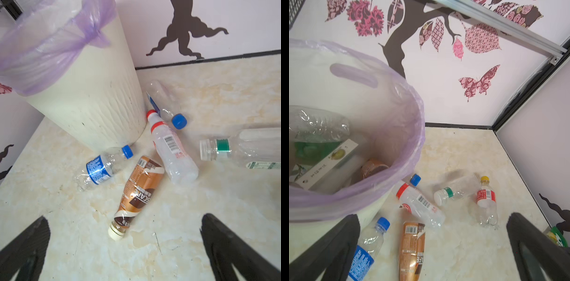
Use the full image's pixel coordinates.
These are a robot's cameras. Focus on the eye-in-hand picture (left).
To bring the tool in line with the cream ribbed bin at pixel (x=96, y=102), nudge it left.
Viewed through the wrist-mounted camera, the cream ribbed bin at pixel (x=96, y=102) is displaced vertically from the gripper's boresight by 0.5 centimetres up.
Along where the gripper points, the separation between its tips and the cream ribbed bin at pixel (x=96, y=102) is 22.2 centimetres.
